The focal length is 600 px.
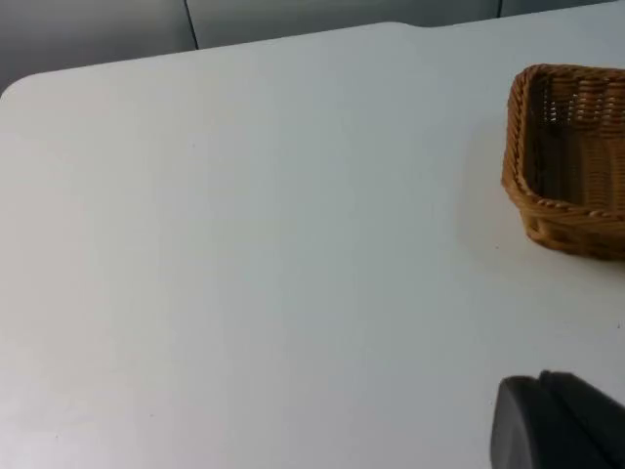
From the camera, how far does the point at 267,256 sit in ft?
1.684

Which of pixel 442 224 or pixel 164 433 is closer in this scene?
pixel 164 433

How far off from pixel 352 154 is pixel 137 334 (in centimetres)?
26.9

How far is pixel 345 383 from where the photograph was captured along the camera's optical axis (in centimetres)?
42.7

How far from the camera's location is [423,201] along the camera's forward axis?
1.782 feet

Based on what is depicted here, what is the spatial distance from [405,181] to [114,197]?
0.280 meters

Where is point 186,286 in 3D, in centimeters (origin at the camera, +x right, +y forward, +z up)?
(-10.8, 49.9, -3.5)

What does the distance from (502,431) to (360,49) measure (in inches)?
26.13

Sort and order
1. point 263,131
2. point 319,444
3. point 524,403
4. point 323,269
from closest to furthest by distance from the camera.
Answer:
point 524,403 → point 319,444 → point 323,269 → point 263,131

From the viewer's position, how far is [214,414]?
16.53 inches

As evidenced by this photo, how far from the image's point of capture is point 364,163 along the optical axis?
23.08 inches

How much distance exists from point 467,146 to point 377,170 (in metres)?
0.092

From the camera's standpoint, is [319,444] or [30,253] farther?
[30,253]

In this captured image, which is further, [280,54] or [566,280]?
[280,54]

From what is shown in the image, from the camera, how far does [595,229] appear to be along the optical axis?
44.2 cm

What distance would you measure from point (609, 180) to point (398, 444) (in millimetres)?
301

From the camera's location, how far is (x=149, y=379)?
0.444 metres

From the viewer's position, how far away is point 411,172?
0.572m

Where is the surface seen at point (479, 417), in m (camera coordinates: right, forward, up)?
(0.109, 0.403, -0.115)

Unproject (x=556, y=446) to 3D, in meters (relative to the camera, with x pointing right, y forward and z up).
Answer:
(0.036, 0.090, -0.030)

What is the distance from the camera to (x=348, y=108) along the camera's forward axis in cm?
64.6

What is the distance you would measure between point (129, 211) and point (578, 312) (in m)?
0.398

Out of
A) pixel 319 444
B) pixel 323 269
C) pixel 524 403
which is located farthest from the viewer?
pixel 323 269
